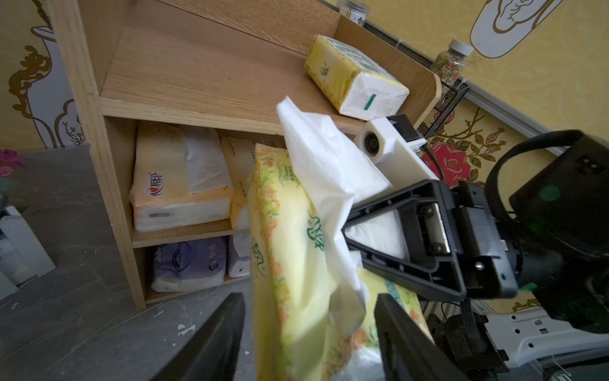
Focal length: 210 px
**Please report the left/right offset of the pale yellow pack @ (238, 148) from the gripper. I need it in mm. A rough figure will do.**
left: 98

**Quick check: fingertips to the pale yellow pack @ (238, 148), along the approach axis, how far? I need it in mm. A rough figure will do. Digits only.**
233

